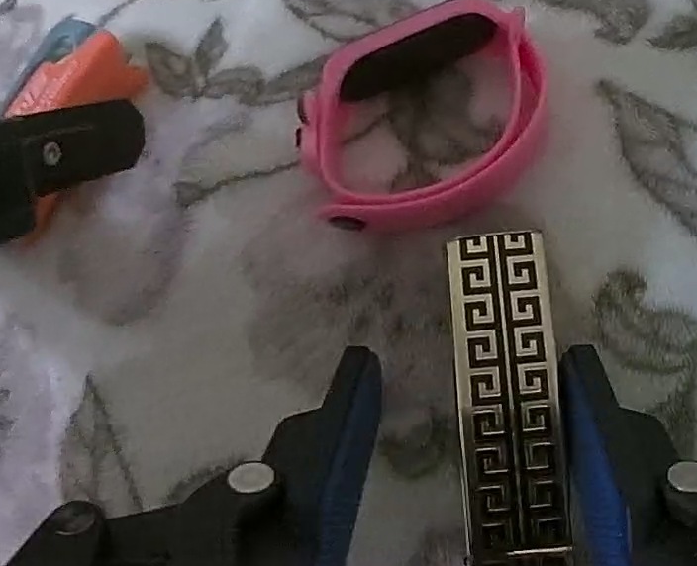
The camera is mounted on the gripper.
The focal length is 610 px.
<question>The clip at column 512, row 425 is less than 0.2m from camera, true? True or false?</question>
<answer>true</answer>
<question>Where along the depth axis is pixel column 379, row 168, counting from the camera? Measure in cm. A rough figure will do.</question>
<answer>approximately 14cm</answer>
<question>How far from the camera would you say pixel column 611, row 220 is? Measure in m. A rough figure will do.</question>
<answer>approximately 0.12m</answer>
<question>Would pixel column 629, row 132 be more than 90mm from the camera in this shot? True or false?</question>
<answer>true</answer>
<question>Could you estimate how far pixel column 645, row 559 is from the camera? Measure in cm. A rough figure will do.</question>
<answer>approximately 6cm</answer>
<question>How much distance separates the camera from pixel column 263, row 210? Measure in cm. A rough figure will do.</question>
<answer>approximately 15cm</answer>
